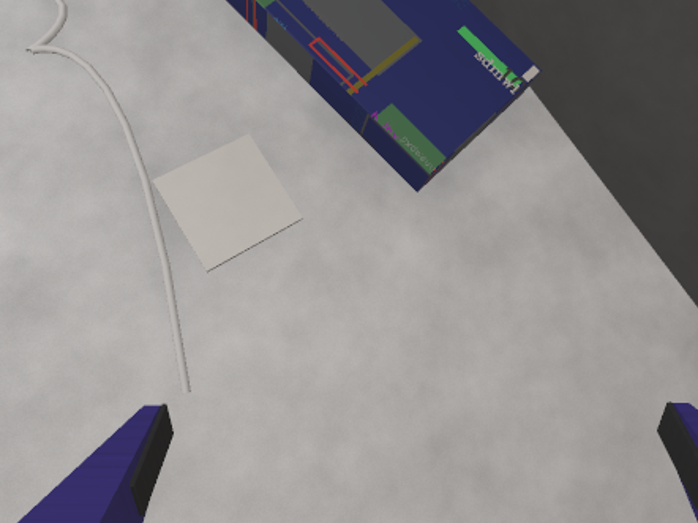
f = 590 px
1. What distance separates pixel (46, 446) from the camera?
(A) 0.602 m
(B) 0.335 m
(B) 0.335 m
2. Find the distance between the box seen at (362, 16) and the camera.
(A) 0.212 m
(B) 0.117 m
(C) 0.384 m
(C) 0.384 m
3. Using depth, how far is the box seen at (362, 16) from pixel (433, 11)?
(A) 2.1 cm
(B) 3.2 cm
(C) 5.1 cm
(C) 5.1 cm
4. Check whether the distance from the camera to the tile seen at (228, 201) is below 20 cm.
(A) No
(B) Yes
(A) No
